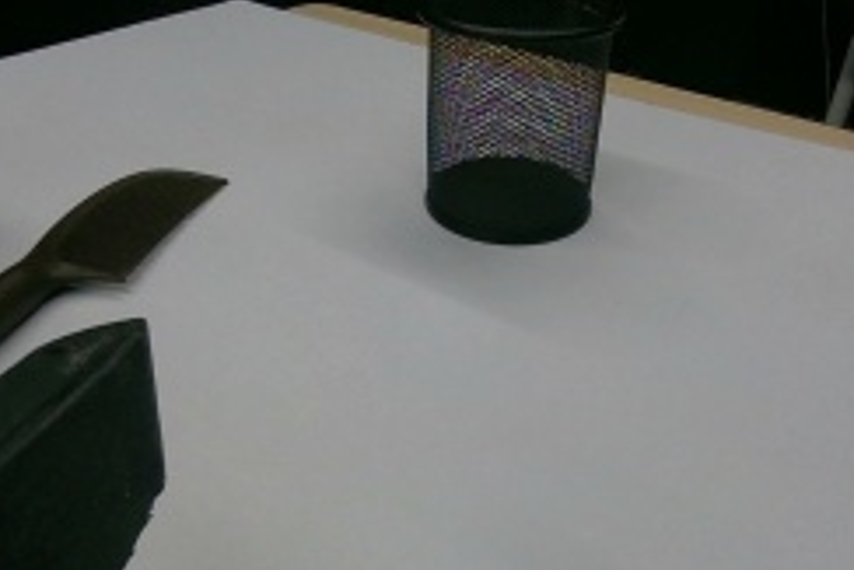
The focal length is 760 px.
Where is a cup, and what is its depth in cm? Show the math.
Location: (537, 78)
Edge pixels: (428, 111), (600, 111)
Size in pixels = 600 - 428 = 172 px
Actual size ≈ 7.6 cm
Distance from the camera = focal length · actual size / size in pixels = 760 · 7.6 / 172 = 33.6 cm
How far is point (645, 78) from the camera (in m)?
2.070
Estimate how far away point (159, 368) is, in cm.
27.9
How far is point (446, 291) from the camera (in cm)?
32.3
